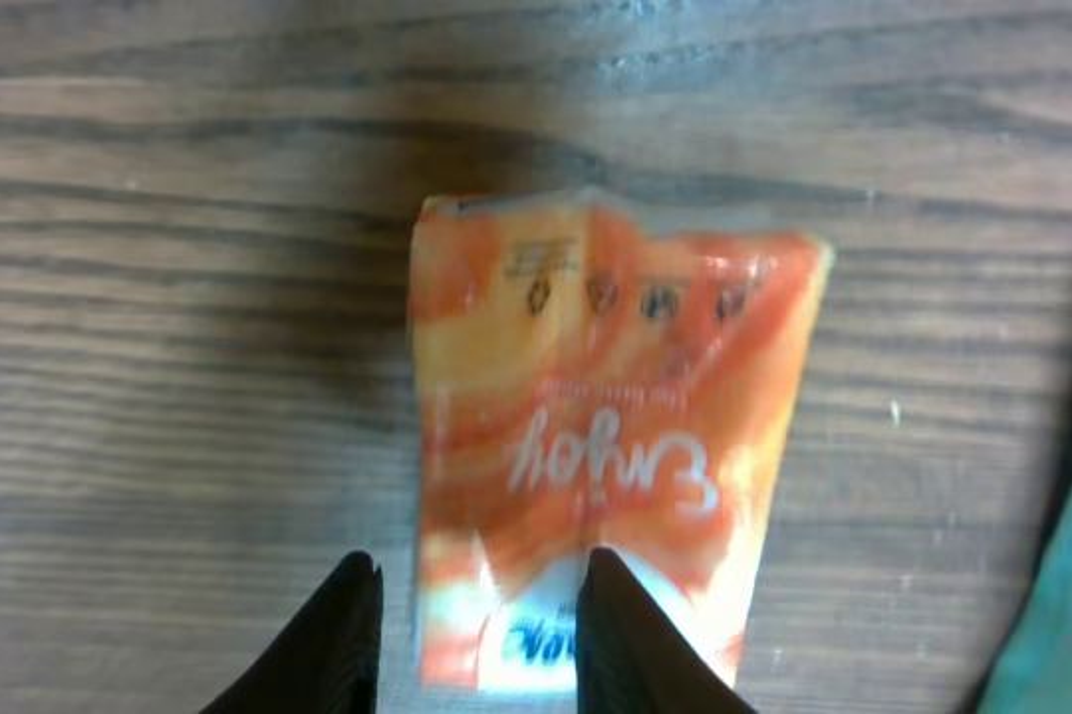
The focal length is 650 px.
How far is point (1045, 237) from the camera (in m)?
0.099
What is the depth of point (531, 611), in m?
0.092
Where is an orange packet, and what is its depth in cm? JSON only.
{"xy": [612, 330], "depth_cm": 8.2}
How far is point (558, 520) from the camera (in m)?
0.088
